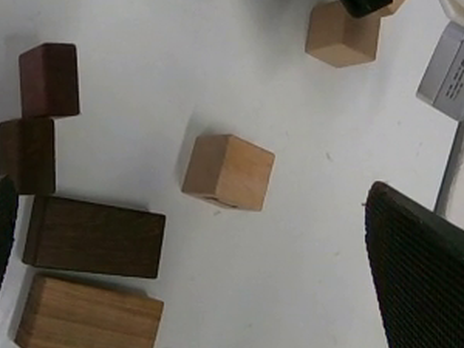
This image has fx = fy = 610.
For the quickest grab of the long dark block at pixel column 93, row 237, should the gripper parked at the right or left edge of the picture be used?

Left.

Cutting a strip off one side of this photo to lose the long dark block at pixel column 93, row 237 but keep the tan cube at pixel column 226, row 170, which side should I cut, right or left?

Left.

